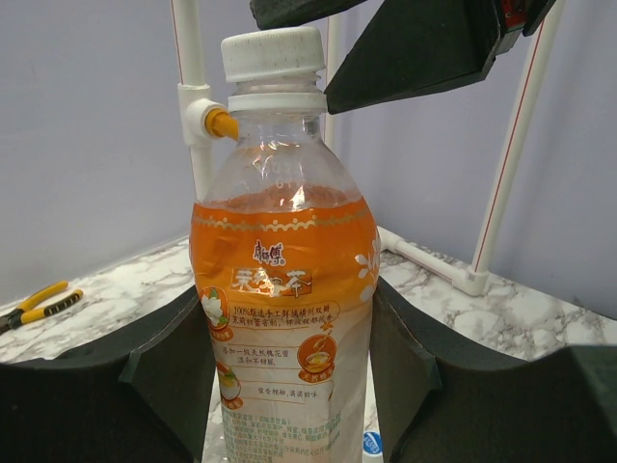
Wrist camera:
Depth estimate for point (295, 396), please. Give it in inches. Maybe 4.4 inches.
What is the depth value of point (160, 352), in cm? Looks like 8.5 centimetres.
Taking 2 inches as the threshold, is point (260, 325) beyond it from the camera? Yes.
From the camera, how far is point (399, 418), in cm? Maybe 9.0 centimetres.
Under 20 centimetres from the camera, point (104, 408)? Yes.
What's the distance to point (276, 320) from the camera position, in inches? Around 4.1 inches.
